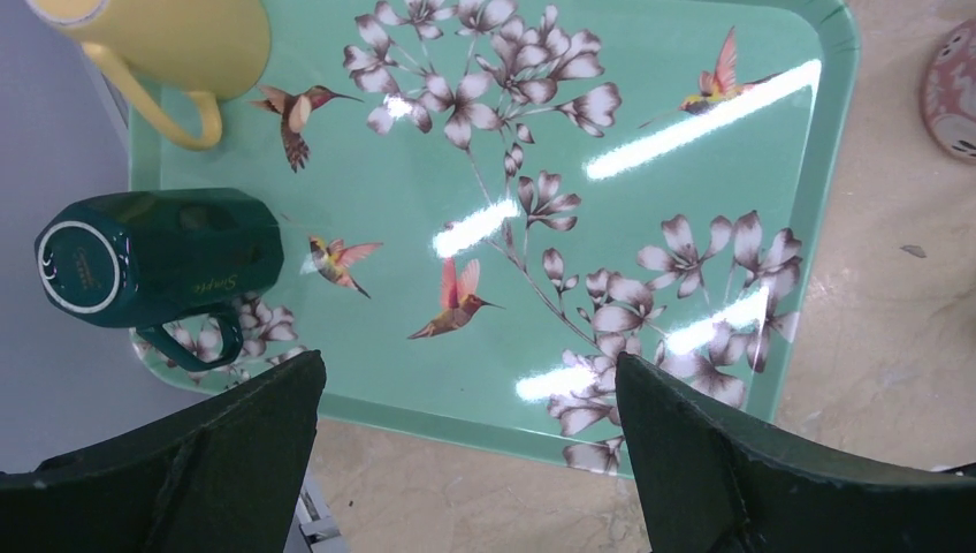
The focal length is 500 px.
(1) Would you be wrong to say the yellow mug @ 174,39 is in neither the centre nor the right of the picture?
Solution: no
(2) After rotating the image 180 degrees, would the dark green mug @ 161,259 be shown higher than the yellow mug @ 174,39?
Solution: yes
